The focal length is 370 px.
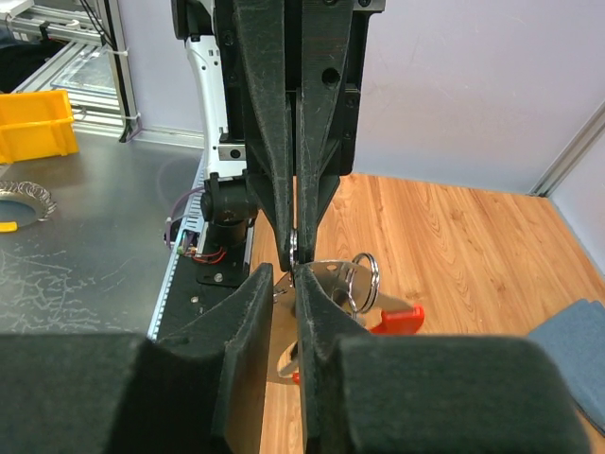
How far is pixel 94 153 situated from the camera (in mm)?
742

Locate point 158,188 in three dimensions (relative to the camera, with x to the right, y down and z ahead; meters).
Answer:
(-0.273, -0.069, 0.708)

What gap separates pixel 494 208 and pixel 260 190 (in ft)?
2.62

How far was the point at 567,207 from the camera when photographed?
86.9 cm

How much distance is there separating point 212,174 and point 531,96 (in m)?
0.70

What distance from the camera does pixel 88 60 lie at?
0.99m

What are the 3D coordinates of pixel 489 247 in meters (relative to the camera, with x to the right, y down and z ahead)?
(0.387, 0.047, 0.747)

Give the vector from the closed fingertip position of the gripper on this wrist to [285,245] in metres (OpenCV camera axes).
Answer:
(0.001, -0.011, 0.000)

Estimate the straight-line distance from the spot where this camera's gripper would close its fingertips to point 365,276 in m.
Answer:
0.04

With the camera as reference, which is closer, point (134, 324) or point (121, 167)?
point (134, 324)

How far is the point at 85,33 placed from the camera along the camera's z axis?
1.05 m

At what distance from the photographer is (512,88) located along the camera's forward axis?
761 millimetres

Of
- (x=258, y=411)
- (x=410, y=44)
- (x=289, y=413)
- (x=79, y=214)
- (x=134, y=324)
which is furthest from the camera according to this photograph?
(x=410, y=44)

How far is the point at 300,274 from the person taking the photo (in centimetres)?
12.9

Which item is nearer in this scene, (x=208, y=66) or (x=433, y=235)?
(x=208, y=66)

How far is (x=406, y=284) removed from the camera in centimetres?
64.6

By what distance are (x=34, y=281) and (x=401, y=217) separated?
650 mm

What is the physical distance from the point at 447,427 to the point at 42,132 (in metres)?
0.82

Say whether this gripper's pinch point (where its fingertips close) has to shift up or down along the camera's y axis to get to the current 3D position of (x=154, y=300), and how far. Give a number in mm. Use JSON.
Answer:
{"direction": "down", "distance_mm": 93}

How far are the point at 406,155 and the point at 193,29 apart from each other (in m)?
0.57

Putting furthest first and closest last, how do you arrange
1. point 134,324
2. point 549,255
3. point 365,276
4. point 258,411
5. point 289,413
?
point 549,255 → point 134,324 → point 289,413 → point 365,276 → point 258,411

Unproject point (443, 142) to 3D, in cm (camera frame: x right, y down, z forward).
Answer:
(33.7, -19.2, 85.6)

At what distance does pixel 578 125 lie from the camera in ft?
2.69

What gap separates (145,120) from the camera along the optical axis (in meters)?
0.81

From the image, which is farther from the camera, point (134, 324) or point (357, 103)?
point (134, 324)

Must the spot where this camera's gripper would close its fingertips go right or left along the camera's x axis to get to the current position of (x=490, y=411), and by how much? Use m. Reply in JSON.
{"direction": "right", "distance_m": 0.022}

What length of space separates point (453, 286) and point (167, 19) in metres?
0.71
